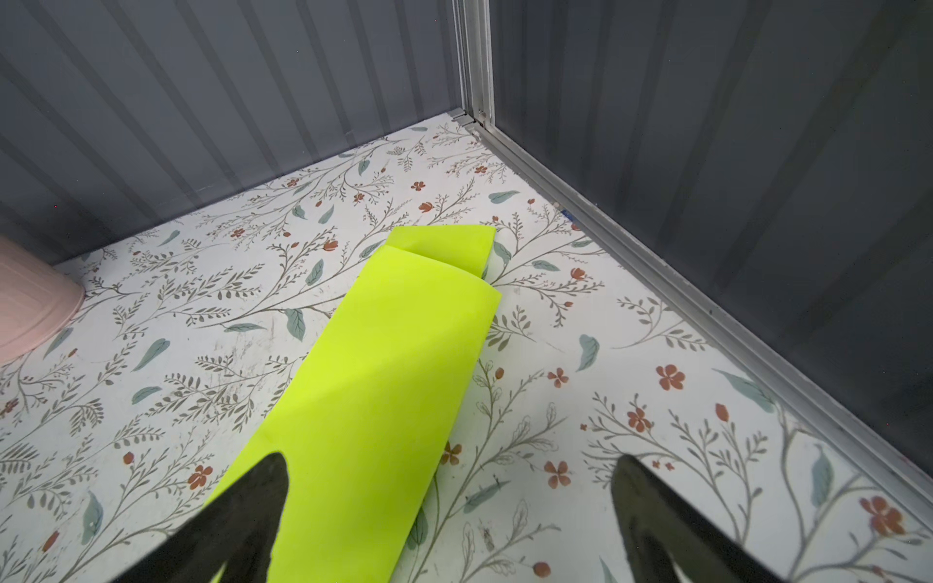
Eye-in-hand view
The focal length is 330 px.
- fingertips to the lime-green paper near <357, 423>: 13.2 cm
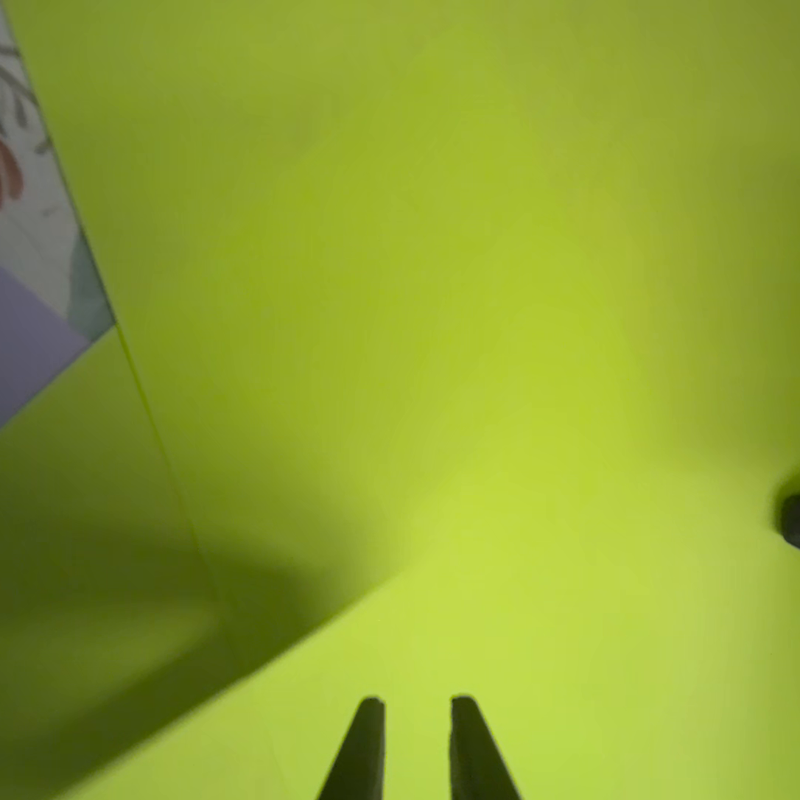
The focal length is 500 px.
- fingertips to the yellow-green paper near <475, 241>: 9.7 cm
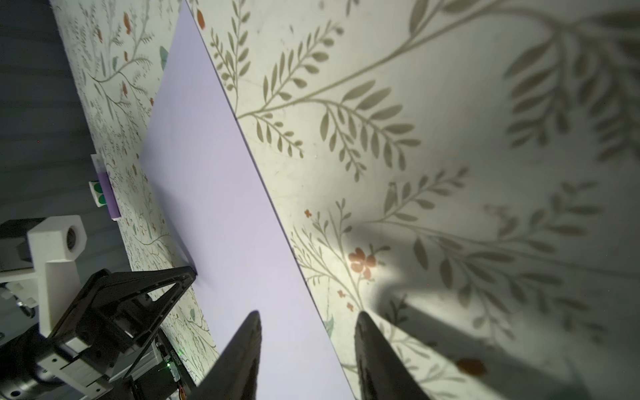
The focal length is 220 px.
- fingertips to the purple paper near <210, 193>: 11.4 cm
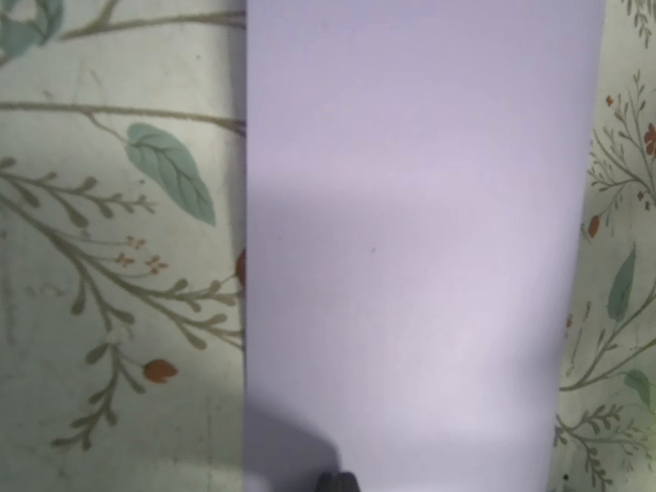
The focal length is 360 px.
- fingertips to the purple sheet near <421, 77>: 10.1 cm
